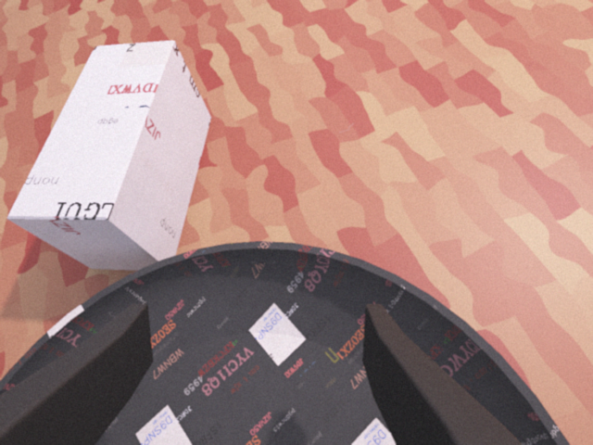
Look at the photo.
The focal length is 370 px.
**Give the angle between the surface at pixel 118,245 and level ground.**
Approximately 90 deg.

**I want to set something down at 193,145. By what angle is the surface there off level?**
Approximately 90 deg.

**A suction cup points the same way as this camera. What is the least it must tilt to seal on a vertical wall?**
Approximately 60 deg.

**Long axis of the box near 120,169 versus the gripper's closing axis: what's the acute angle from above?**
Approximately 85 deg.

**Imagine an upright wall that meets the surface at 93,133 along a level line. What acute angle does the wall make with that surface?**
Approximately 90 deg.

